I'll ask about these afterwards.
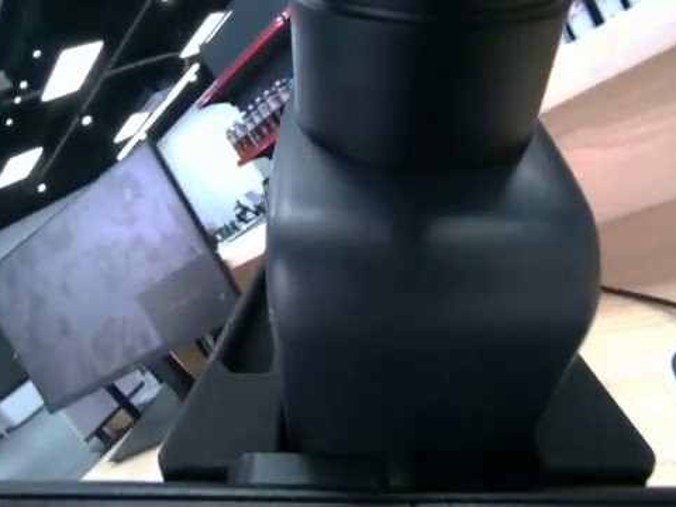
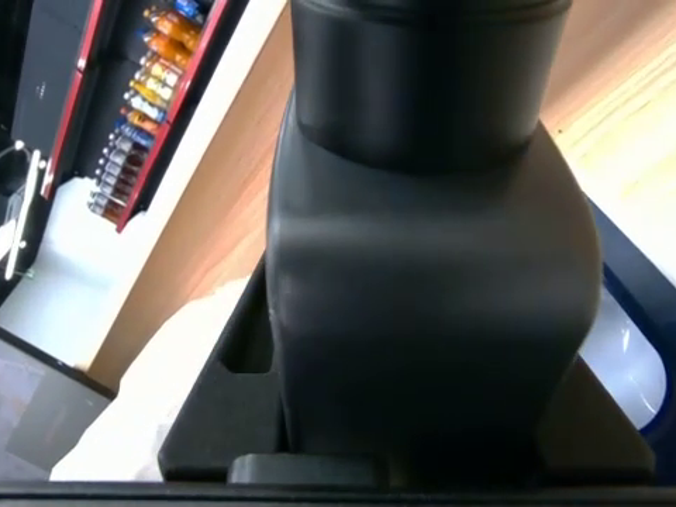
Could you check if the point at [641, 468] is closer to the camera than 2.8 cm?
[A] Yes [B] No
B
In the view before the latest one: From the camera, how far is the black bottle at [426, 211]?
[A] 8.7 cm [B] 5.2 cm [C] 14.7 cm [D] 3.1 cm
B
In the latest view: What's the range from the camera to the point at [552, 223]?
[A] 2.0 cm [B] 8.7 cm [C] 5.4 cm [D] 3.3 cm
C
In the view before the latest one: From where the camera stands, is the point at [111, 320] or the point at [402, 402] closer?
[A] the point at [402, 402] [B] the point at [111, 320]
A
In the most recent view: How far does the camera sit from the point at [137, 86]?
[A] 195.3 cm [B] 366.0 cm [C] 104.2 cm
A
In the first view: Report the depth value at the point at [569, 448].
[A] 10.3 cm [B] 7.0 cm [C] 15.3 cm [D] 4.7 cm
B
